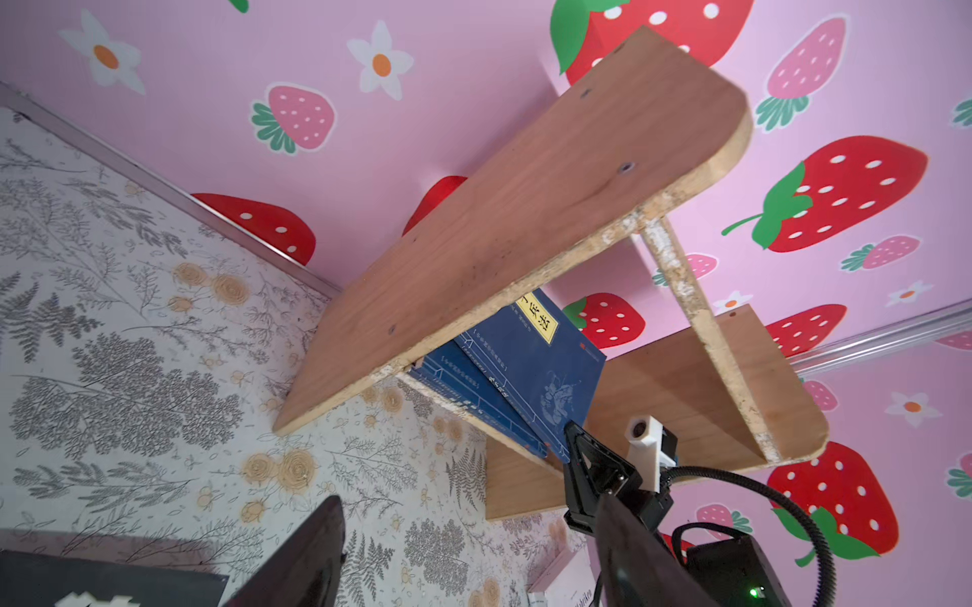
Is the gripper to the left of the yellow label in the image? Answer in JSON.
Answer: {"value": true}
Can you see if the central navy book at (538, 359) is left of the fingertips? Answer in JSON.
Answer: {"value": false}
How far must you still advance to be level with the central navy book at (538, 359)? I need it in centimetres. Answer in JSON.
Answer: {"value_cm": 23.5}
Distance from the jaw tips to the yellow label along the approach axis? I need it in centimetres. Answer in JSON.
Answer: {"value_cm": 26.7}
